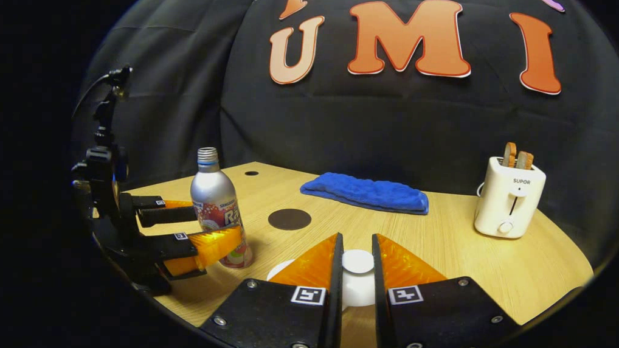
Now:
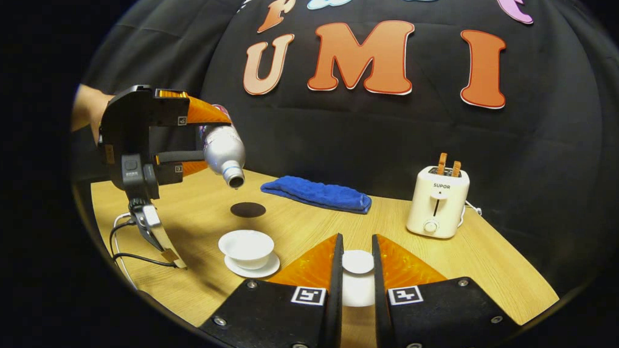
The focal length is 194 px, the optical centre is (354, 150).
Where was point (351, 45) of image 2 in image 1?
[395, 24]
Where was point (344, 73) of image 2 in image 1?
[391, 54]
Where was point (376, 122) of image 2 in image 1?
[433, 109]
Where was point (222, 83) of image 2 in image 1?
[245, 73]
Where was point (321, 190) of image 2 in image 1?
[372, 189]
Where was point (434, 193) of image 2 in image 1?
[513, 189]
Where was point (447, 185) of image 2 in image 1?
[527, 180]
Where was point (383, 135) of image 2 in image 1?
[442, 123]
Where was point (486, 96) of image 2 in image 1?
[544, 81]
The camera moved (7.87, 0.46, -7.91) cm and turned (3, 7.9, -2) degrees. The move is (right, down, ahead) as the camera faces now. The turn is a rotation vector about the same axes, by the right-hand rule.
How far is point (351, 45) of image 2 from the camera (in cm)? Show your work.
Match in image 1: (395, 24)
Lens distortion: too large to triangulate
Depth ≈ 56.8 cm
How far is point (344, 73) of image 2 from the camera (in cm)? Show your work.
Match in image 1: (391, 54)
Lens distortion: too large to triangulate
Depth ≈ 59.4 cm
